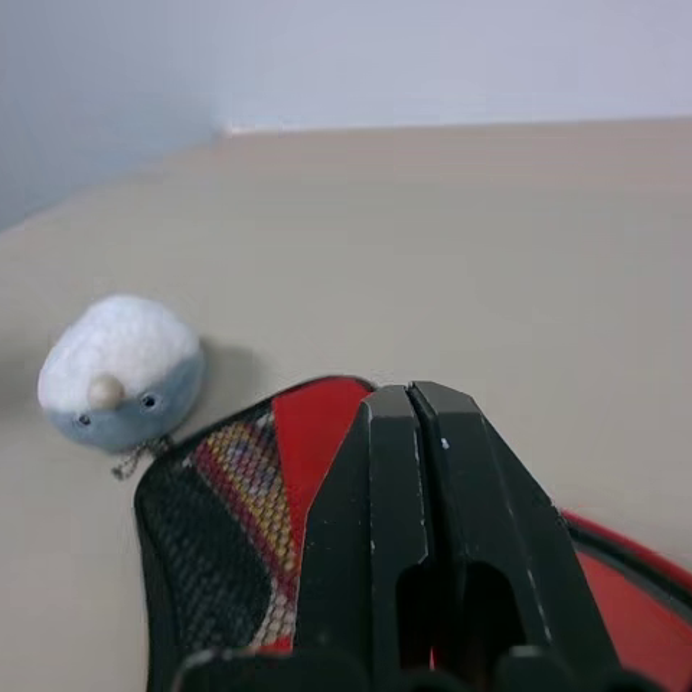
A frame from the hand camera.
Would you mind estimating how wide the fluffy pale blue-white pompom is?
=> Roughly 7.1 cm
